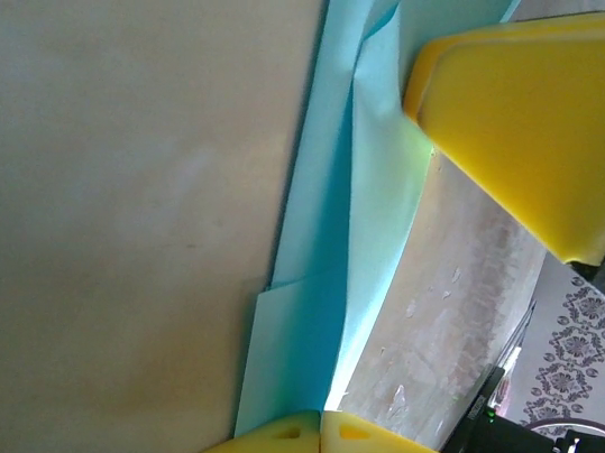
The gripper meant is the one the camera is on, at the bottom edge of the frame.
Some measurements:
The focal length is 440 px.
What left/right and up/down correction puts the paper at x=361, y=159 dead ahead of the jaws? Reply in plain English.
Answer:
To line the gripper up with the paper, it should move 0.008 meters to the right and 0.055 meters up.
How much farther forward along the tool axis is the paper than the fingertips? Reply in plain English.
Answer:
The gripper's remaining advance to be level with the paper is 0.014 meters.
